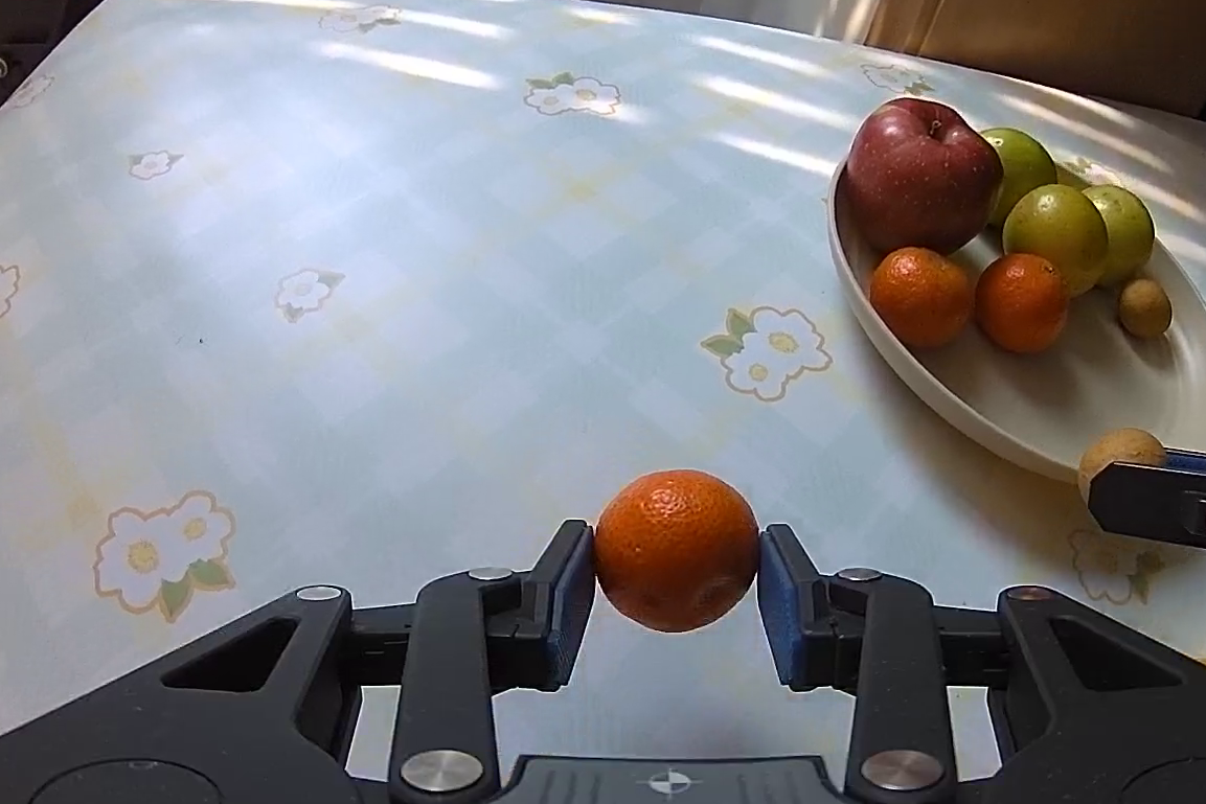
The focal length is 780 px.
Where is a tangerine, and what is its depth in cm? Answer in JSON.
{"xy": [677, 536], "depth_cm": 13.9}
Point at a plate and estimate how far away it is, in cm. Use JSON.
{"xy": [1038, 409], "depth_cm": 27.3}
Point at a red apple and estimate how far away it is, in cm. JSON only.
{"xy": [922, 178], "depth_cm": 26.7}
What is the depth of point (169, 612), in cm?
17.0
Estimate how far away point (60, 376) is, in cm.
20.2
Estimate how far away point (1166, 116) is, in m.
0.53
